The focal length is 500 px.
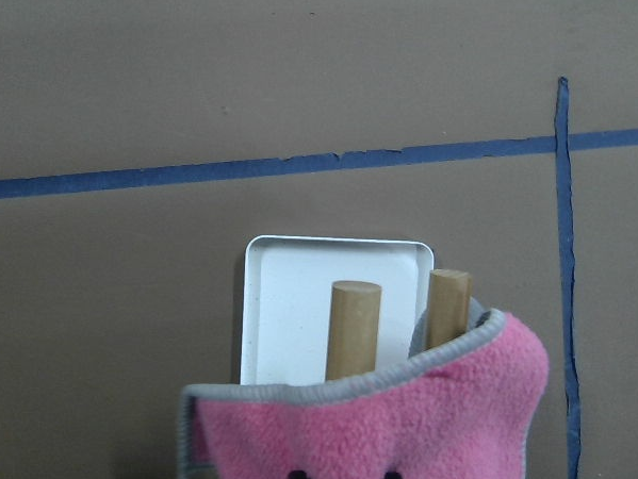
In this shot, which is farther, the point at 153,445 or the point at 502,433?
the point at 153,445

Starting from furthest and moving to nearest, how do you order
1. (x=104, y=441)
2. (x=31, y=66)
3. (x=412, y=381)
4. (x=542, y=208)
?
(x=542, y=208) → (x=104, y=441) → (x=31, y=66) → (x=412, y=381)

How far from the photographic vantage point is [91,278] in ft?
0.88

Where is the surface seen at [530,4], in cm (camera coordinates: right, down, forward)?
(12.2, -13.5, 28.5)

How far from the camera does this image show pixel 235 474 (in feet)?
0.51

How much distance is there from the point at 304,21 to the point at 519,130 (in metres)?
0.14

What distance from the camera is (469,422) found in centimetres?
13.7

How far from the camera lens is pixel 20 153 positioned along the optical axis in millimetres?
258

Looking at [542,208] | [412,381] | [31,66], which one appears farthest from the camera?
[542,208]

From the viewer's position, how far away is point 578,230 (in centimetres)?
30.1

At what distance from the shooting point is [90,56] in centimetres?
25.8

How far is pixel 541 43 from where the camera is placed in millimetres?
288

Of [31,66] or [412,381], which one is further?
[31,66]

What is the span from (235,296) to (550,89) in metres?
0.22

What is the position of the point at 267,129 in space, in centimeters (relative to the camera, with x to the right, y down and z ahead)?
(-2.8, -6.1, 27.3)

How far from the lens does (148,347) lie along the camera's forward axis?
0.903 feet

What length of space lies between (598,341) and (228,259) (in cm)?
23.1

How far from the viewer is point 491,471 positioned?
143 mm

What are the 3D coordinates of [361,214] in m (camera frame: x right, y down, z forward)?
(0.024, -0.014, 0.283)

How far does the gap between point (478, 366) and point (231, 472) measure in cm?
8.4

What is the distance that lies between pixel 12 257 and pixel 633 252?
359mm

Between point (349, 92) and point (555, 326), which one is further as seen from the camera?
point (555, 326)

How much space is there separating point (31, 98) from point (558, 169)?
11.69 inches
